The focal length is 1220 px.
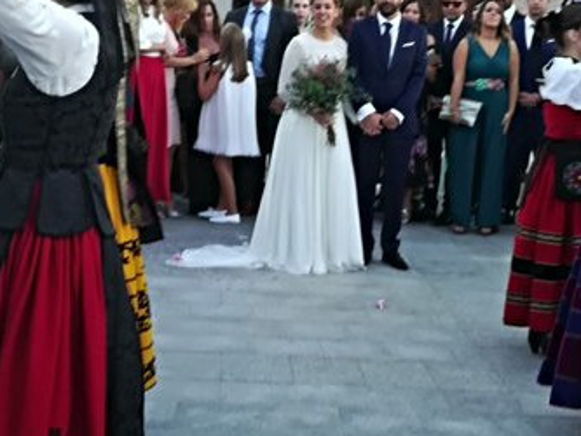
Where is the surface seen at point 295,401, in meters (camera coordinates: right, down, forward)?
(0.02, 0.81, 5.38)

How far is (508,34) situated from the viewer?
9.89 m

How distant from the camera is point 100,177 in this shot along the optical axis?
3.42 metres

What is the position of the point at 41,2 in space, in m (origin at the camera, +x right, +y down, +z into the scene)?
(-0.61, -0.53, 3.02)

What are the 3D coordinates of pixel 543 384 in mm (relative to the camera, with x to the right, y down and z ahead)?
(1142, 752, 5482)

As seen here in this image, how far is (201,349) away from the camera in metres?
6.19

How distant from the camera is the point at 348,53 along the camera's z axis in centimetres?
866

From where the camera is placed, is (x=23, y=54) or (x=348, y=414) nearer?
(x=23, y=54)

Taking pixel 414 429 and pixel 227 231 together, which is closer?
pixel 414 429

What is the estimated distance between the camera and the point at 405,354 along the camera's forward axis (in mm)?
6322

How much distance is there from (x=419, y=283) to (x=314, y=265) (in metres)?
0.73

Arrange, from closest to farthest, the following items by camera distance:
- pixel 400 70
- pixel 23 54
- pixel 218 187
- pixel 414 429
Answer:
pixel 23 54 → pixel 414 429 → pixel 400 70 → pixel 218 187

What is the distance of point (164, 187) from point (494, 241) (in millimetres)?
2725

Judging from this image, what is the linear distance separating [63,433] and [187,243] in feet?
19.5

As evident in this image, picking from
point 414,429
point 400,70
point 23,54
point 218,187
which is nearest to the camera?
point 23,54

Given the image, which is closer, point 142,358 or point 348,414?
point 142,358

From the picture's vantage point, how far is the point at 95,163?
3363mm

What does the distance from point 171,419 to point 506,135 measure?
5713 mm

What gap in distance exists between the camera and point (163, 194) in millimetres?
10098

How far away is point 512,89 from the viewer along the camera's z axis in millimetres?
9850

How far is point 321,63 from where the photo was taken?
8.35 m

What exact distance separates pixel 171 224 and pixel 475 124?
8.52ft

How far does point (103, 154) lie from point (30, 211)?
40cm
